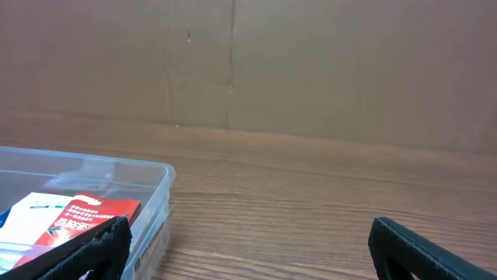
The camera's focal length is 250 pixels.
> how far do I still have to push forward to be even with the box at (36, 170)
approximately 19.9 centimetres
> What lateral correction lines the TCP up with the box at (36, 170)?
26.8 centimetres left
